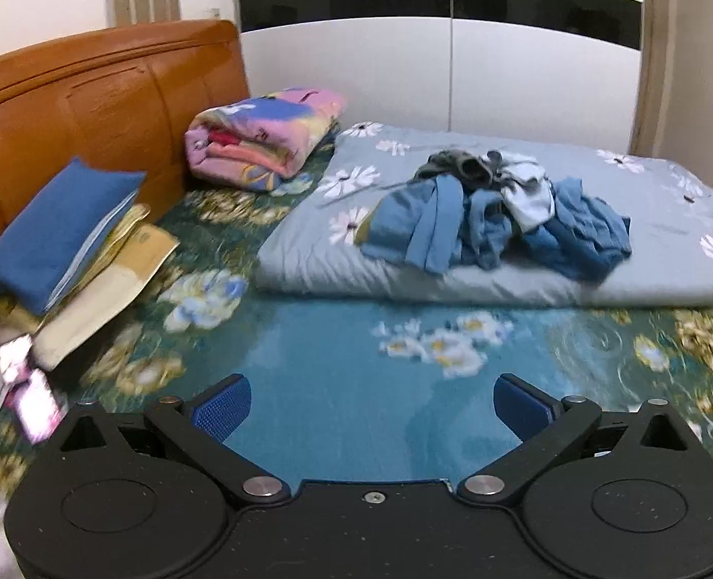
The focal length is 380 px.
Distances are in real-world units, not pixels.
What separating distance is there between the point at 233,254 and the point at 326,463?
0.58m

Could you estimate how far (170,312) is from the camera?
2.319 feet

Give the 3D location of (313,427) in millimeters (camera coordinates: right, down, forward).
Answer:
(-60, 187, 491)

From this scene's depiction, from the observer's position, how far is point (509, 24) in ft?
4.49

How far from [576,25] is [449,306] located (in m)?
1.71

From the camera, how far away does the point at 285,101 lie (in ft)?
4.50

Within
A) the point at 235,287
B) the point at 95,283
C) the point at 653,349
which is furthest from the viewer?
the point at 235,287

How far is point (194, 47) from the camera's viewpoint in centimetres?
112.4

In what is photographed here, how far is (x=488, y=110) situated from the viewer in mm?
1667

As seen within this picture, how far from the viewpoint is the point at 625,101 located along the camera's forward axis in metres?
1.44

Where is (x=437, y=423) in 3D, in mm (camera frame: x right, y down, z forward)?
(107, 180, 477)

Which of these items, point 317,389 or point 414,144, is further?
point 414,144

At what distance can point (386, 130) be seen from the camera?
4.940ft

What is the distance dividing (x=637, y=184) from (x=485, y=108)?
0.90 m

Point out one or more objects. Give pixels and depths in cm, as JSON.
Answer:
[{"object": "white wardrobe", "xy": [446, 73], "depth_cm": 159.9}, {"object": "orange wooden headboard", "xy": [91, 98], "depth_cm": 71.3}, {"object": "teal floral bedsheet", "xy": [329, 352], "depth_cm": 60.5}, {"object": "folded grey daisy-print quilt", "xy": [674, 230], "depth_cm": 71.8}, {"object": "rolled pink blanket", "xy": [263, 139], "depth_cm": 111.2}]

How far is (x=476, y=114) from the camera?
1.70m

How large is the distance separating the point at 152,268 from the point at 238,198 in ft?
1.59

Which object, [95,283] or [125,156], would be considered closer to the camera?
[95,283]
